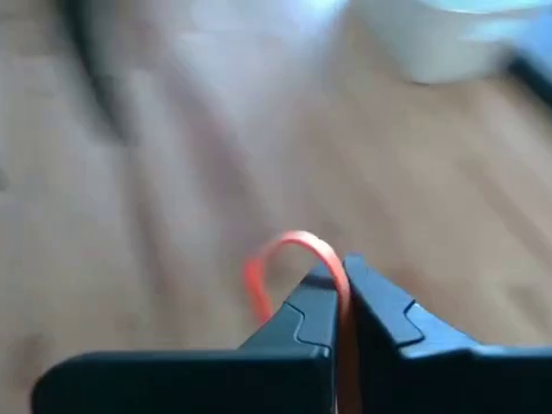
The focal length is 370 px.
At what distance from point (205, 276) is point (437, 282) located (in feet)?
0.509

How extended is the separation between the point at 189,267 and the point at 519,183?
10.88 inches

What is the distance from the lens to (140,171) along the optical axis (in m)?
0.280

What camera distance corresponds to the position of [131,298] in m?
0.228

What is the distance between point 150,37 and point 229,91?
106 millimetres

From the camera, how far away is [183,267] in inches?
9.51

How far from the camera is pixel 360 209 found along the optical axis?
0.275 meters

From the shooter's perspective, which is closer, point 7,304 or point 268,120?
point 7,304

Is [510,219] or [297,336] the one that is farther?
[510,219]

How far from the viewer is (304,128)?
319 mm

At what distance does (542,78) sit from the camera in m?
0.362

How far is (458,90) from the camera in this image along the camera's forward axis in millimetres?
365

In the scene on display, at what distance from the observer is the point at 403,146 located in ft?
1.035

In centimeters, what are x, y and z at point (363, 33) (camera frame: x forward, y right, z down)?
(40.6, 9.8, -19.3)

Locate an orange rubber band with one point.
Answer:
(276, 255)

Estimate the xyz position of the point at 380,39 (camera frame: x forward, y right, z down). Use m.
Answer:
(0.385, 0.111, -0.177)

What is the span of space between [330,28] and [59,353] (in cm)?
38.4

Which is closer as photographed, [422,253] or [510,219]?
[422,253]
